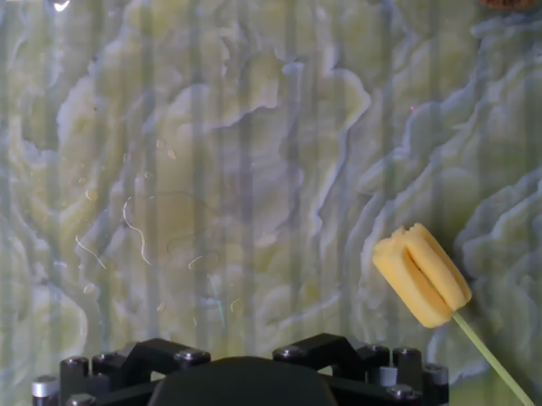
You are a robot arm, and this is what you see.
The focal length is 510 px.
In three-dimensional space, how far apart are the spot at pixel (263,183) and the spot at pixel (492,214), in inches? 7.6 in.
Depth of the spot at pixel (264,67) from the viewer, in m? 0.426 m.
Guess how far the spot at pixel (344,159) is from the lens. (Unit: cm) 43.0 cm.
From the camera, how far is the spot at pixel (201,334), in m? 0.423 m.
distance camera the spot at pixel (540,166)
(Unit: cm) 44.0 cm.
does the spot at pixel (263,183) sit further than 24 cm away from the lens Yes.
